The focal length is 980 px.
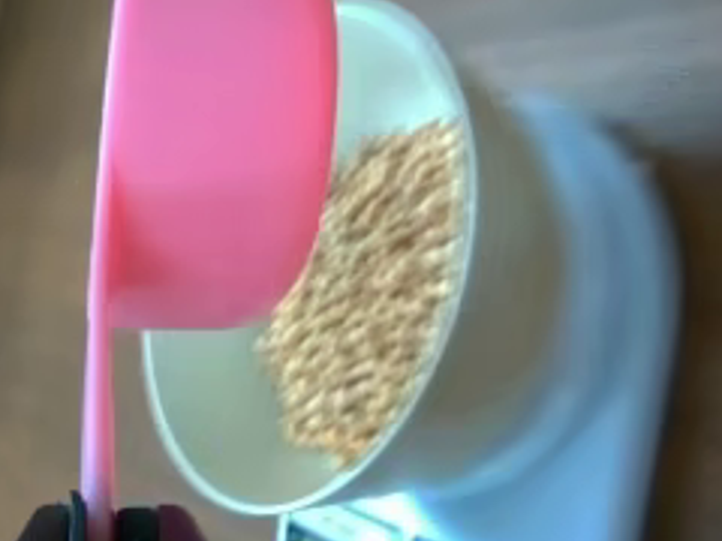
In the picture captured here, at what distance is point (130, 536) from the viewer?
8.4 cm

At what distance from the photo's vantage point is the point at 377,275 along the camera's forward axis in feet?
1.16

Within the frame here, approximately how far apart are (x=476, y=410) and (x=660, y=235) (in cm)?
8.3

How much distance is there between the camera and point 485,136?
275 mm

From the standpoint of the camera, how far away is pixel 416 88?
351 mm

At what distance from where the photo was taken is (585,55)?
378 millimetres

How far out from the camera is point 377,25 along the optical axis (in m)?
0.31

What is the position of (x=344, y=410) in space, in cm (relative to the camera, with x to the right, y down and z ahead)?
(-0.7, 4.8, 35.0)

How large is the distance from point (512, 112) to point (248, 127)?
19.2 centimetres

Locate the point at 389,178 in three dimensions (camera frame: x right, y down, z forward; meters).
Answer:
(0.009, -0.033, 0.363)

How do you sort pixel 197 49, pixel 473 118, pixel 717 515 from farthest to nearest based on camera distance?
pixel 717 515 > pixel 473 118 > pixel 197 49

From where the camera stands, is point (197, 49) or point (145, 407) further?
point (145, 407)

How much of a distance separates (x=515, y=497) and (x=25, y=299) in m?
0.54

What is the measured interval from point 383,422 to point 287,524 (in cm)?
10.6

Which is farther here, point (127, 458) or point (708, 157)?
point (127, 458)

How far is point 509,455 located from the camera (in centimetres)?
31.9

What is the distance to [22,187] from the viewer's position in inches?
32.49

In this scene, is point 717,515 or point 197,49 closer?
point 197,49

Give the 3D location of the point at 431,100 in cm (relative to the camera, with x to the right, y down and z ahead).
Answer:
(2.3, -6.0, 35.5)

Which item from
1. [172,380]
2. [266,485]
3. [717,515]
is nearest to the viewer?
[717,515]

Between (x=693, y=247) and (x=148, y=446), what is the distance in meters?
0.34

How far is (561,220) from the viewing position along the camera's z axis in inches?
12.10

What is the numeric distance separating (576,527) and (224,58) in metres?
0.23
